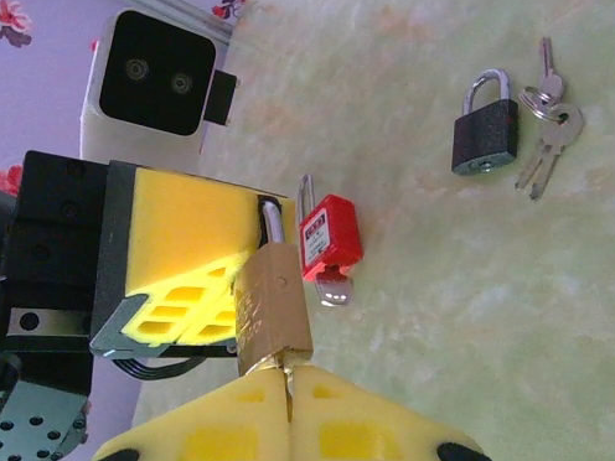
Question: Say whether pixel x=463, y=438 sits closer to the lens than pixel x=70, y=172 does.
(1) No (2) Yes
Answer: 2

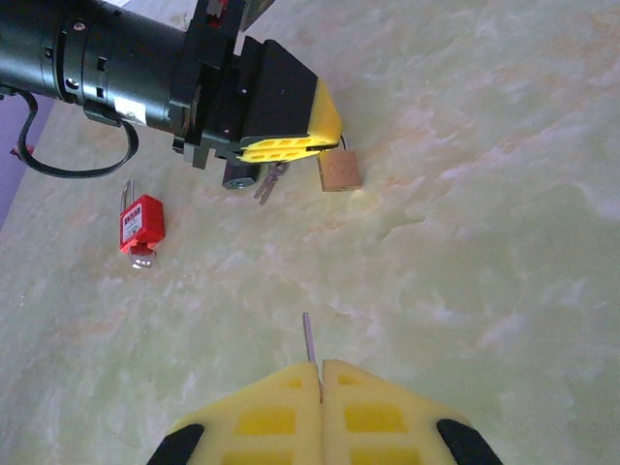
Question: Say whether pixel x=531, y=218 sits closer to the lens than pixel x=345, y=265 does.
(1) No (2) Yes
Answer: 2

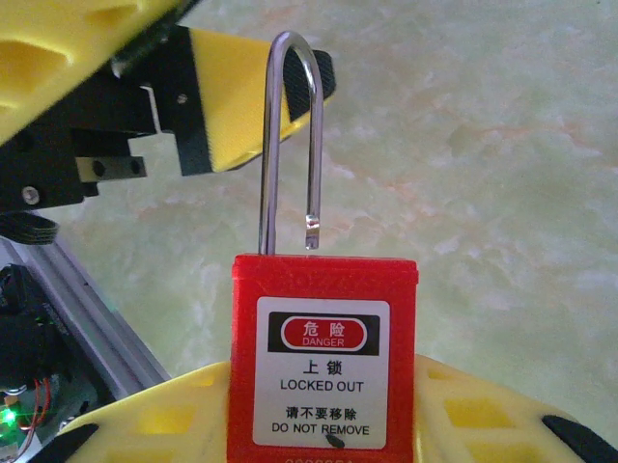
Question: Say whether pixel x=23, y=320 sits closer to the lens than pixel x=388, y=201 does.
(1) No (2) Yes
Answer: 1

